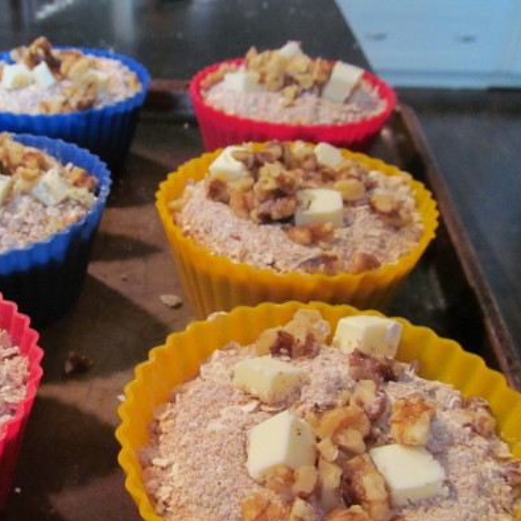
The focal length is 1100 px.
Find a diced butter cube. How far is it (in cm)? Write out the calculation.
Pixel: (409, 474)
Edges: (371, 449), (446, 493)
Size in pixels = sqrt((446 - 371)^2 + (493 - 449)^2) = 87 px
Real size ≈ 1.7 cm
Depth = focal length * real size / size in pixels = 1100 * 1.7 / 87 = 21.5 cm
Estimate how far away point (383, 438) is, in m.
0.221
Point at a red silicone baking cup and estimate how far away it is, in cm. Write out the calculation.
Pixel: (269, 131)
Edges: (195, 115), (383, 123)
Size in pixels = sqrt((383 - 195)^2 + (123 - 115)^2) = 188 px
Real size ≈ 5.9 cm
Depth = focal length * real size / size in pixels = 1100 * 5.9 / 188 = 34.5 cm
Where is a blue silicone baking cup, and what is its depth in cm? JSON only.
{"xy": [8, 269], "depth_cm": 27.7}
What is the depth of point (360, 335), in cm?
23.8
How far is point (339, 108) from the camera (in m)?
0.346
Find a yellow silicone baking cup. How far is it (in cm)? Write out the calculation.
Pixel: (269, 284)
Edges: (172, 249), (417, 260)
Size in pixels = sqrt((417 - 172)^2 + (260 - 249)^2) = 245 px
Real size ≈ 6.1 cm
Depth = focal length * real size / size in pixels = 1100 * 6.1 / 245 = 27.4 cm
